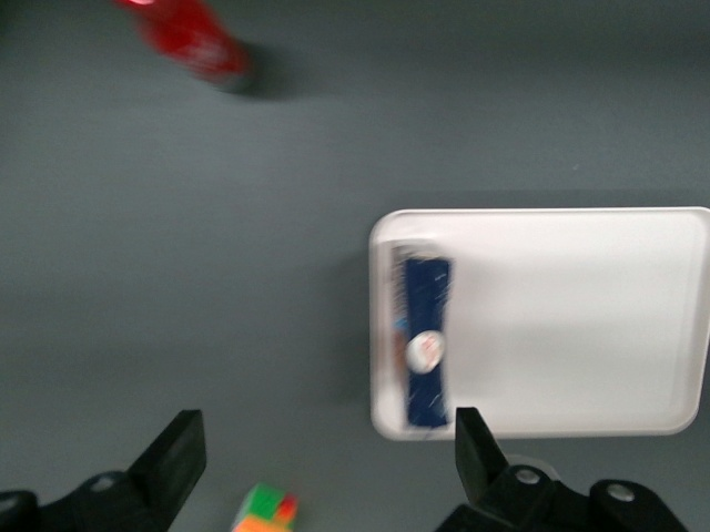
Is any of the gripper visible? Yes, black gripper parts show at the bottom edge.
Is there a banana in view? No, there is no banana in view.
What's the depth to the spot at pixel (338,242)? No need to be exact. around 17 in
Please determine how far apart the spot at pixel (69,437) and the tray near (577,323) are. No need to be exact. around 23 in
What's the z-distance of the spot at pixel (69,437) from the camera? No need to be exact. around 20 in
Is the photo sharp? No, the photo looks somewhat blurry.
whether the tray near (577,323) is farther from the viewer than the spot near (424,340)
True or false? true
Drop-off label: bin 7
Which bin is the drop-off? The drop-off is bin 7.
